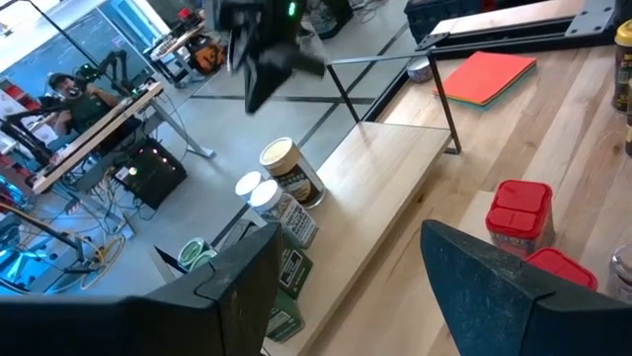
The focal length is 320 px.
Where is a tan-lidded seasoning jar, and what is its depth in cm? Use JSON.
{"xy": [281, 159], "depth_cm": 46.2}
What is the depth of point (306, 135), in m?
2.545
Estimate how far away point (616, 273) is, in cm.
27.5
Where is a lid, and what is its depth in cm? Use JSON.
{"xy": [549, 260], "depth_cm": 26.9}
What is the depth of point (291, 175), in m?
0.478
